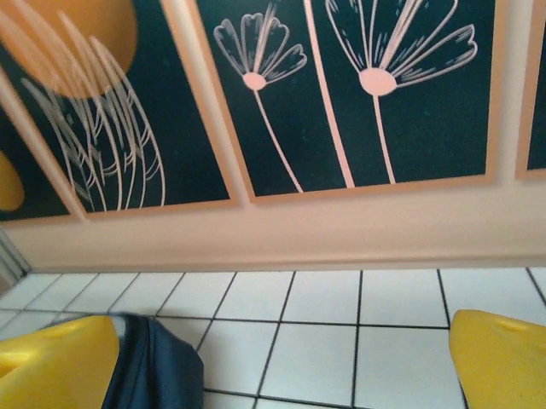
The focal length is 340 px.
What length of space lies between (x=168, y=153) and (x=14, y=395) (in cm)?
48.5

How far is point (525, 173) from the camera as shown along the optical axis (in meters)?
0.396

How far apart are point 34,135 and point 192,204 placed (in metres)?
0.298

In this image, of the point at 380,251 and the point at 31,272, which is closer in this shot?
the point at 380,251

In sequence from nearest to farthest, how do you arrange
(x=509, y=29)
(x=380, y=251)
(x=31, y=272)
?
(x=509, y=29)
(x=380, y=251)
(x=31, y=272)

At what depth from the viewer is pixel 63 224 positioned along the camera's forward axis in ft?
2.178

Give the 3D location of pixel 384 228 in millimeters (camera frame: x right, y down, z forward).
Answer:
(160, 30, 481)

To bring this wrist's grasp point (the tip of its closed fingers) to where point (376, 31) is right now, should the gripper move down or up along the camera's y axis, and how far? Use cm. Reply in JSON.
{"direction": "up", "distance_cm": 22.6}

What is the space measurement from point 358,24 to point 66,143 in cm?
48.9

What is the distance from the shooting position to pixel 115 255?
2.175 feet

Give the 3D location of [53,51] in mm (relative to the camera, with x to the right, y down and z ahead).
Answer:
(-313, -224, 476)

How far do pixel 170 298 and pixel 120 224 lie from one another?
0.607 feet

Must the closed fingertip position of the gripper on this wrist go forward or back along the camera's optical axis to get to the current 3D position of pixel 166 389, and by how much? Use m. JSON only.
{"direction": "forward", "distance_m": 0.225}

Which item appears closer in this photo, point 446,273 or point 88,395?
point 88,395

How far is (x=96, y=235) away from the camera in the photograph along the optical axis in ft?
2.141

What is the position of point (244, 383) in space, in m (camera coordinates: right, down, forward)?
(-0.032, 0.196, 0.374)

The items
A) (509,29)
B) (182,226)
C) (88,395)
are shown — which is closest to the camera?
(88,395)

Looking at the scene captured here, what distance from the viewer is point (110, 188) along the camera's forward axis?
1.922 ft

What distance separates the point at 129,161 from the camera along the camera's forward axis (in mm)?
544

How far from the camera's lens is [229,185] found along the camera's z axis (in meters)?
0.516

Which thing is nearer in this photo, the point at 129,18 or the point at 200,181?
the point at 129,18

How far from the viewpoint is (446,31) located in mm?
346

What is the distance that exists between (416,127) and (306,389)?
322mm

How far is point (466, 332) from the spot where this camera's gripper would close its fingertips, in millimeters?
47

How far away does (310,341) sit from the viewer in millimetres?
401

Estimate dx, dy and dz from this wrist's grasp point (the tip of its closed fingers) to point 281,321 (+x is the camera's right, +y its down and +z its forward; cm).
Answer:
(1.0, 11.3, 34.5)

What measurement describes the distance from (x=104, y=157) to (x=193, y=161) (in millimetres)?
163
